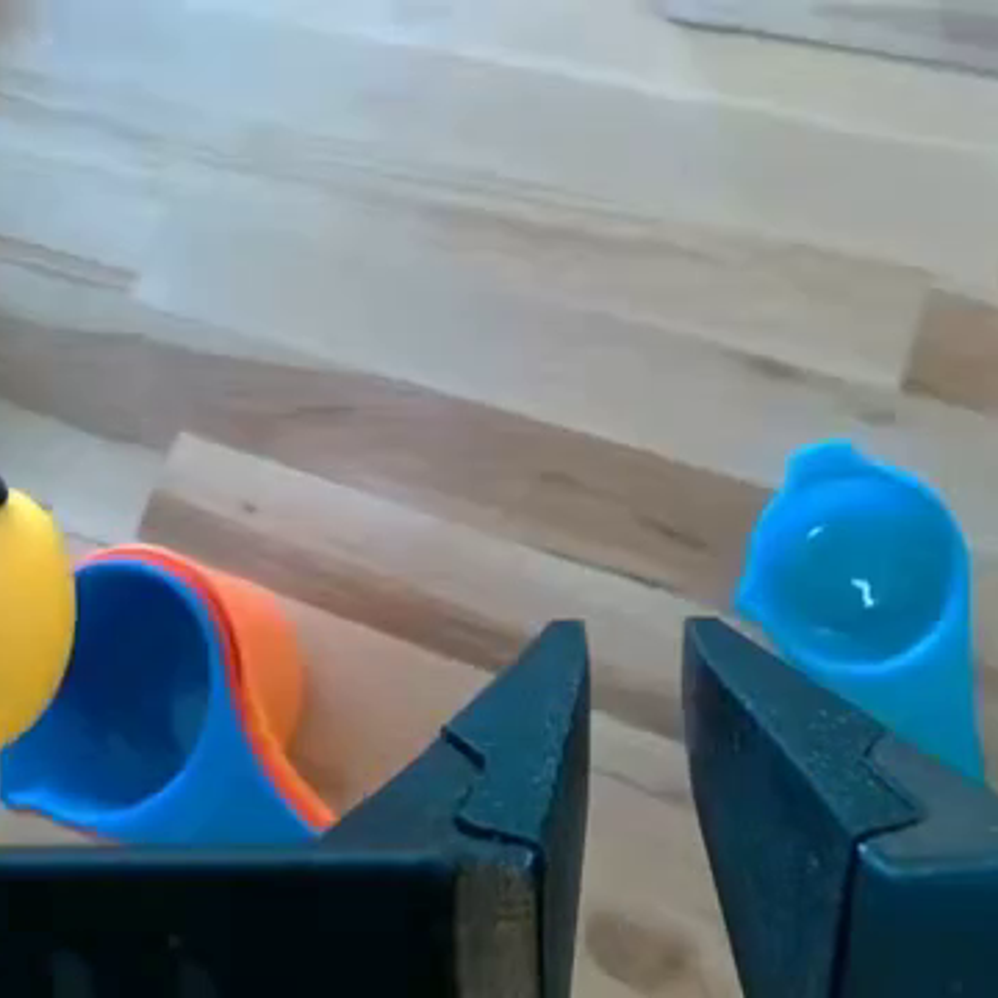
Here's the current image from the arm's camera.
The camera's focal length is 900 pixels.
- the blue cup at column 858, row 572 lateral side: Right
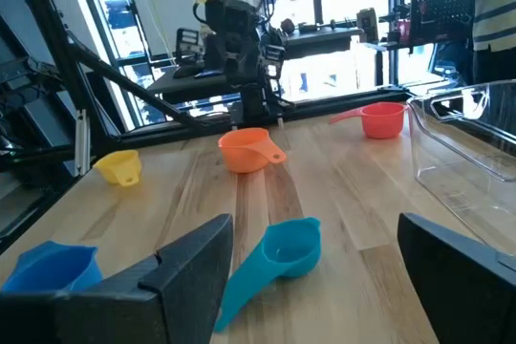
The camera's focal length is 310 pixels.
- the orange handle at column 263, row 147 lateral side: Left
